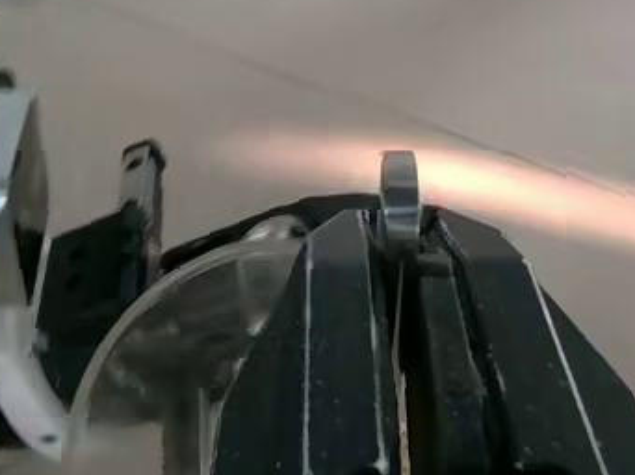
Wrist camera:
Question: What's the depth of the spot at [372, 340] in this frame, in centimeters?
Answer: 6.6 cm.

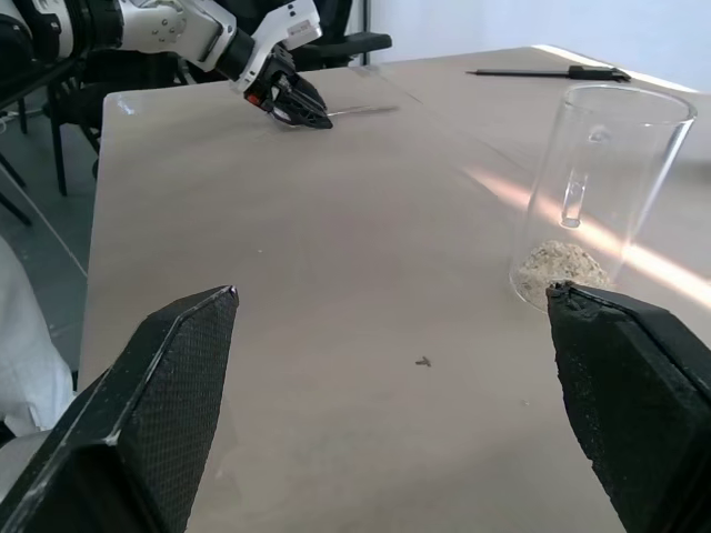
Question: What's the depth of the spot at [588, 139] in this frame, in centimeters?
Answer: 21.0 cm.

